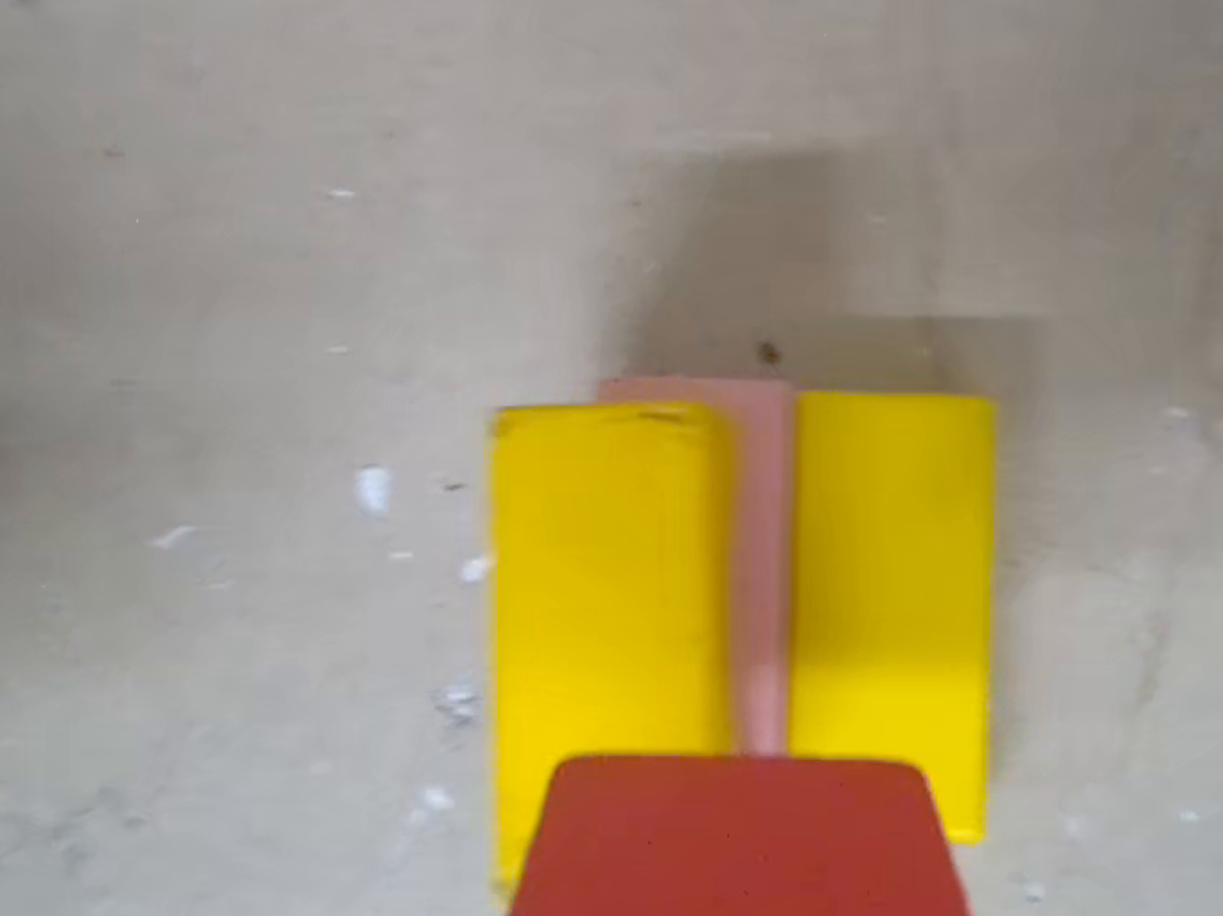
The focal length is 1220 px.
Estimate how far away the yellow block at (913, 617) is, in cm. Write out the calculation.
Real span ≈ 2.7 cm
Edges: (795, 614), (992, 619)
Span in pixels = √((992 - 795)² + (619 - 614)²) = 197 px
Distance = focal length · real span / span in pixels = 1220 · 2.7 / 197 = 16.7 cm
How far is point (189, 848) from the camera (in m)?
0.20
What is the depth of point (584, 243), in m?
0.20
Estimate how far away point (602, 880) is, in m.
0.08
